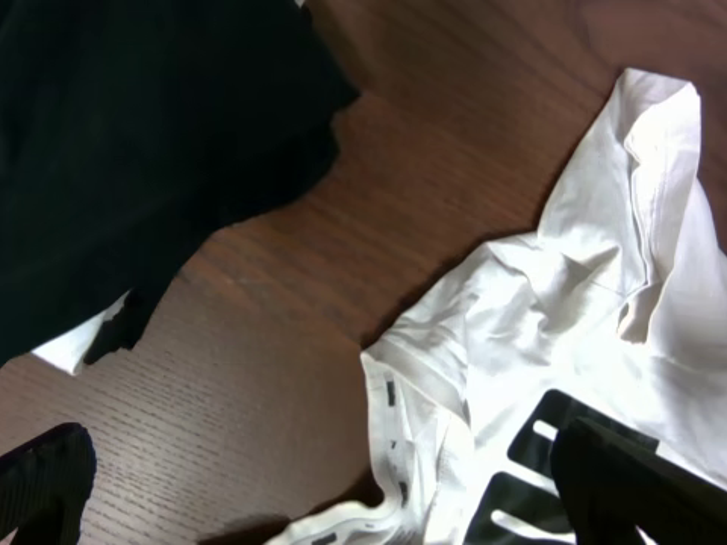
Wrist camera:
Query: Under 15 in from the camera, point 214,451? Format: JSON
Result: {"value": true}
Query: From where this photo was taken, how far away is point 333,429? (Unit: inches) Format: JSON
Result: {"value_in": 10.9}
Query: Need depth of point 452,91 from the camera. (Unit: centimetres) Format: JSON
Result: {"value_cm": 29.3}
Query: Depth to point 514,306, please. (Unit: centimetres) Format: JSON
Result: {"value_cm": 29.4}
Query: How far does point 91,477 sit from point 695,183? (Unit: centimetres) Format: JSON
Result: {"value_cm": 35.9}
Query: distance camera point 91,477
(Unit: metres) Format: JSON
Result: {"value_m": 0.092}
